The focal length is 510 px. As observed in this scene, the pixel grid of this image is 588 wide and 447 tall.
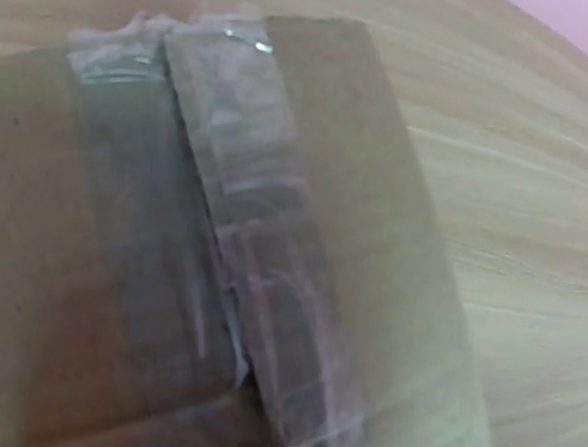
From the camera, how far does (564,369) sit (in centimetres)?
39.3

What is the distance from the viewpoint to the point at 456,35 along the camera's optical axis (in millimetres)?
412

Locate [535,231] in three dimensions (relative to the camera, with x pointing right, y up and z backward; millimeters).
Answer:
(214, -5, -403)

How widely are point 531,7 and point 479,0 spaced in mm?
88

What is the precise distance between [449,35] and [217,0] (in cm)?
21.2

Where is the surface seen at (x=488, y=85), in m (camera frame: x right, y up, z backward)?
(0.177, 0.123, -0.414)

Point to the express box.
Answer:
(12, 264)

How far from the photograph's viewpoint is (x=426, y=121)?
368 millimetres

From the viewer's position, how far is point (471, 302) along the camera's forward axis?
1.154 ft

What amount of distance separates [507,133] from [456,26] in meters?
0.11

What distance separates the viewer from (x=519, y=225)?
39.4cm

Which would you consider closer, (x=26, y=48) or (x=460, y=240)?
(x=26, y=48)

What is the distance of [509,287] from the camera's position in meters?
0.38

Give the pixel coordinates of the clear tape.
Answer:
(276, 264)

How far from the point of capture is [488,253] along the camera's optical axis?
1.211 ft

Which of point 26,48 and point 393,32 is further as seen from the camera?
point 393,32

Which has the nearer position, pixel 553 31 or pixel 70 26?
pixel 70 26

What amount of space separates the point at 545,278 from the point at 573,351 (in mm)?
82

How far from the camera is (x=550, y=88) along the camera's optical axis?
468 millimetres
